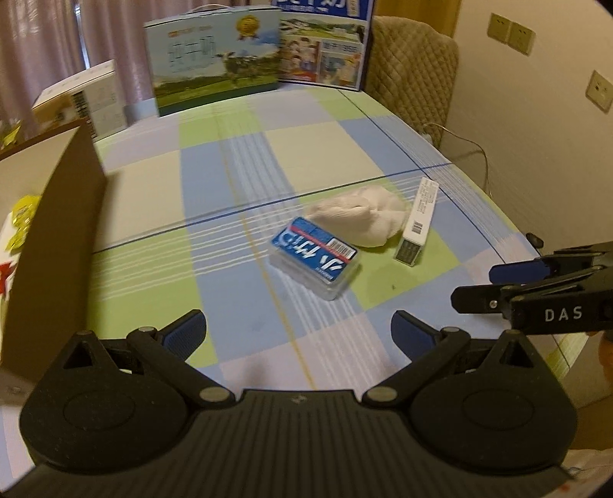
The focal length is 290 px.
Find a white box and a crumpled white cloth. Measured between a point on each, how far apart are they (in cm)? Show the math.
White box: at (81, 100), depth ≈ 36.2 cm
Crumpled white cloth: at (360, 215), depth ≈ 27.0 cm
Gap across the image ≈ 52.6 cm
Depth gap = 36.2 - 27.0 = 9.2 cm
Straight-line distance = sqrt(gap across the image^2 + depth gap^2) = sqrt(52.6^2 + 9.2^2) = 53.4 cm
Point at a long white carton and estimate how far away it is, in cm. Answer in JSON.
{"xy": [418, 222], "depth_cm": 30.1}
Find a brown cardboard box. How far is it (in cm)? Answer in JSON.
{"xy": [58, 245], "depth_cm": 20.4}
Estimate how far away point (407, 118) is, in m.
0.85
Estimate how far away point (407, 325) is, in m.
0.12
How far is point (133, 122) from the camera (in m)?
0.49
